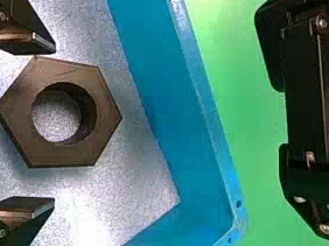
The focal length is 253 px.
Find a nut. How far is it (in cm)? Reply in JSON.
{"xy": [103, 116], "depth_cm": 22.0}
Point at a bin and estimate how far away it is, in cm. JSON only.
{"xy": [194, 100], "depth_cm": 23.5}
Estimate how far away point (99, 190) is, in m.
0.260
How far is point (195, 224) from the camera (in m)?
0.273
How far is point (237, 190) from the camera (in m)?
0.255
